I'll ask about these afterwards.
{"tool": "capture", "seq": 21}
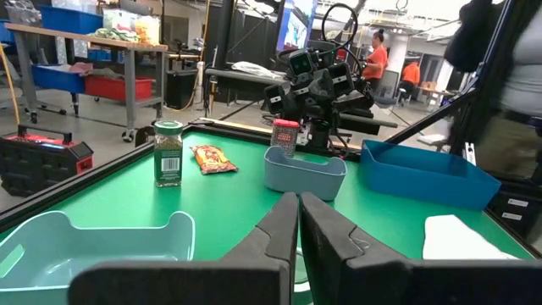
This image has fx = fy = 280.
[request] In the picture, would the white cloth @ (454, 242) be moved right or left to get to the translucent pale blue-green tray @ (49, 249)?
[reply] left
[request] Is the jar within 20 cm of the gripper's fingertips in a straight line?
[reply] nope
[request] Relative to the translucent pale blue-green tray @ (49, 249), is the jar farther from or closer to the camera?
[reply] farther
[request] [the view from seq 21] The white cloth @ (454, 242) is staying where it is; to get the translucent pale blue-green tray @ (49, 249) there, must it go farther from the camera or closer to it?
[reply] farther
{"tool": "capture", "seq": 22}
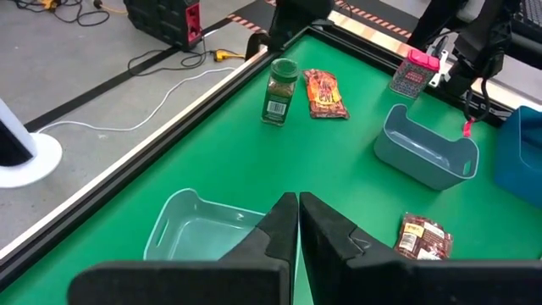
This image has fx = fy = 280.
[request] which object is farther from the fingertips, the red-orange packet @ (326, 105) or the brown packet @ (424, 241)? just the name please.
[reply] the red-orange packet
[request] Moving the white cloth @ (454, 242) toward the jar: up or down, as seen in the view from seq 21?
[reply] up
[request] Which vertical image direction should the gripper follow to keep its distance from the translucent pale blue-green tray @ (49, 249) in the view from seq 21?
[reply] up
